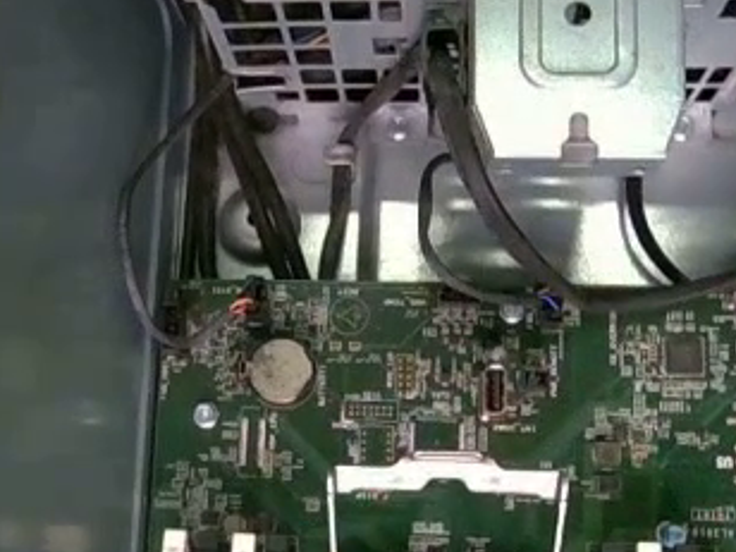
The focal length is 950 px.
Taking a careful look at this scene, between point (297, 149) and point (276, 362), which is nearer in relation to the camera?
point (276, 362)

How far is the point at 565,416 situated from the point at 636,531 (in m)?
0.04

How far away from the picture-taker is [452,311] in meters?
0.29

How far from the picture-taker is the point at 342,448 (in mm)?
287

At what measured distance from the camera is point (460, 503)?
28.2 cm

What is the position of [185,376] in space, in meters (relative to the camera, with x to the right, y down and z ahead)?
(-0.057, 0.031, 0.290)

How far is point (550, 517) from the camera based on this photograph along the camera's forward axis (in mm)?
280

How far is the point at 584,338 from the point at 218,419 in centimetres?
11.5

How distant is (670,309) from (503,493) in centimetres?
7.6

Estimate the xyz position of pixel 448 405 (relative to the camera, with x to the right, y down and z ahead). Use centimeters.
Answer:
(2.4, 4.0, 28.9)

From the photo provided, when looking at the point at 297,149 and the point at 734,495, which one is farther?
the point at 297,149

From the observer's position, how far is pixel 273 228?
29.7cm

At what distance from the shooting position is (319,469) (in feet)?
0.94

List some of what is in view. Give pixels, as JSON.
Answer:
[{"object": "cpu cover", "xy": [448, 476]}]

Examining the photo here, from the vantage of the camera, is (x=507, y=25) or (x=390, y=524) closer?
(x=507, y=25)

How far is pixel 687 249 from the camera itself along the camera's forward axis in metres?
0.30

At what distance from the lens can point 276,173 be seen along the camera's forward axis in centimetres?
31.4

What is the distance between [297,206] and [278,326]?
1.69 inches
